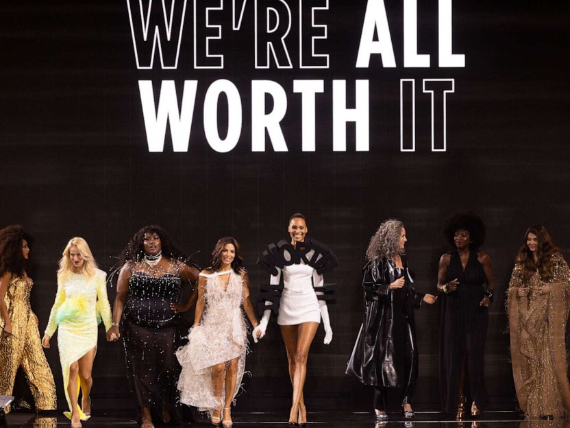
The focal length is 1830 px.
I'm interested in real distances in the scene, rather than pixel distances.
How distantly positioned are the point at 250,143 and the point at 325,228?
1217 mm

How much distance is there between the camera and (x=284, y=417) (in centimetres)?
1800

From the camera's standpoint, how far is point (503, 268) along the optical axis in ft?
62.9

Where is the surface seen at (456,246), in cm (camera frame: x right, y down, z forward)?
(174, 33, 1845)

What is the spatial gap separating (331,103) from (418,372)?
2.98 m

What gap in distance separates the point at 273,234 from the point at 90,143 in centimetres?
218

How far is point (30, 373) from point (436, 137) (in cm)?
493

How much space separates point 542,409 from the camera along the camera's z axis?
17340 mm

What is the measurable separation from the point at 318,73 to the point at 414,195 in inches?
65.1

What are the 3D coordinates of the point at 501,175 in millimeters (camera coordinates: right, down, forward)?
(2285, -402, 19289)

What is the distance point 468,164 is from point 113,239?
3.84 metres

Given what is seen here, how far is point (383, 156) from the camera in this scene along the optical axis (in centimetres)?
1937

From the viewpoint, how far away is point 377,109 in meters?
19.4

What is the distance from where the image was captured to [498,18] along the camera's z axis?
1944 cm

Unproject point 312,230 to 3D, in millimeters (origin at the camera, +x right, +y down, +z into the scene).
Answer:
(285, 170, 19234)

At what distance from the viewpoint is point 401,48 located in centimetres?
1943

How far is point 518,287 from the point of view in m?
17.8

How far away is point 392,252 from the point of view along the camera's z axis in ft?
57.6
